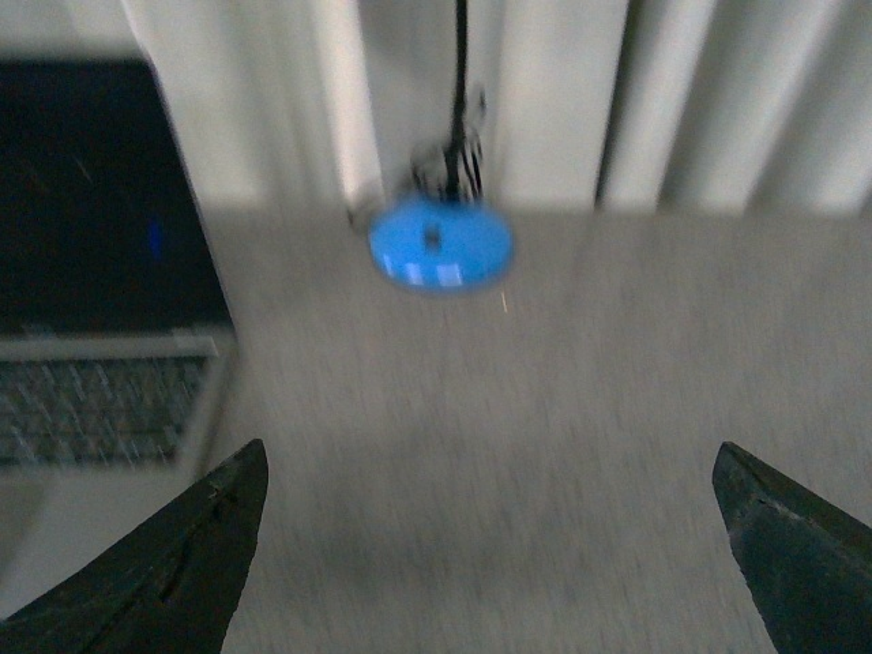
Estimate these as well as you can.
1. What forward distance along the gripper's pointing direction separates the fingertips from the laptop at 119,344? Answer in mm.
284
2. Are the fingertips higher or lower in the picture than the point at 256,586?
higher
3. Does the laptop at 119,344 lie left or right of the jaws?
left
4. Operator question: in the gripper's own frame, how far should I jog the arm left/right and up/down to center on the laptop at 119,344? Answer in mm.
left 258, down 148
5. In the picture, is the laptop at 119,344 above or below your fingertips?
above
